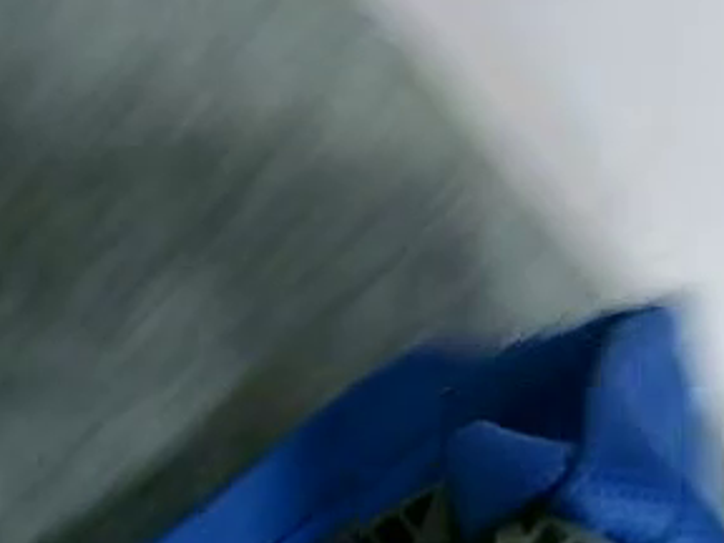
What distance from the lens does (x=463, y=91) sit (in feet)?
0.781

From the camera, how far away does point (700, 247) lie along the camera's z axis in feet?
0.842

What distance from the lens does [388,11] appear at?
0.767 feet

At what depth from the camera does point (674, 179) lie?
0.254 metres

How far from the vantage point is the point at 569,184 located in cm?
24.6

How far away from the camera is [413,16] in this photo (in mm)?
236

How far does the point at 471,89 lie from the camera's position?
239mm

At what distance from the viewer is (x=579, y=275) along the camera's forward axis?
0.239 meters
